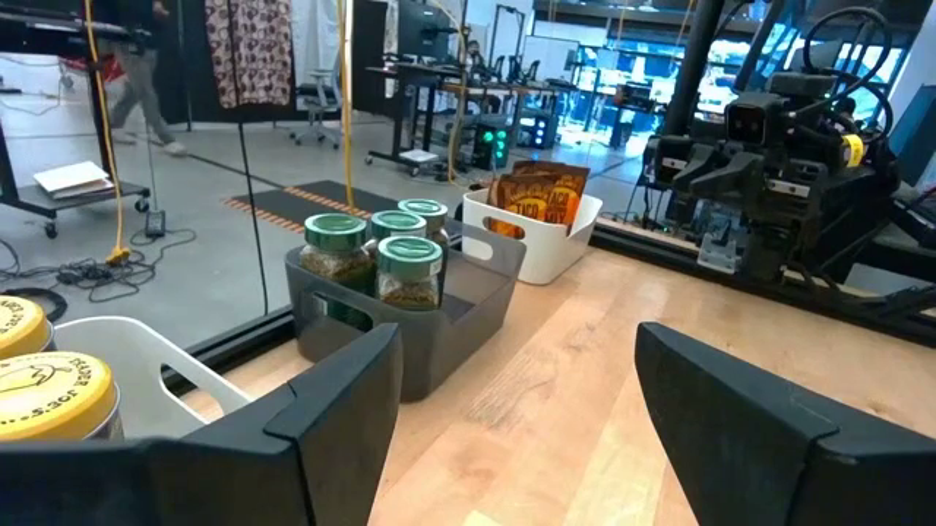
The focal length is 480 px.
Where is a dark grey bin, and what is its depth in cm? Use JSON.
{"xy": [446, 333], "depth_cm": 34.6}
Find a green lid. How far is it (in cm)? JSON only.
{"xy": [337, 234], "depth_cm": 33.2}
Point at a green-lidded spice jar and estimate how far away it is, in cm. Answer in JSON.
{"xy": [427, 209], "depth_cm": 41.3}
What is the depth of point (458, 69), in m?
4.459
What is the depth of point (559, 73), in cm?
488.4
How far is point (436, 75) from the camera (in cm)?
434.4
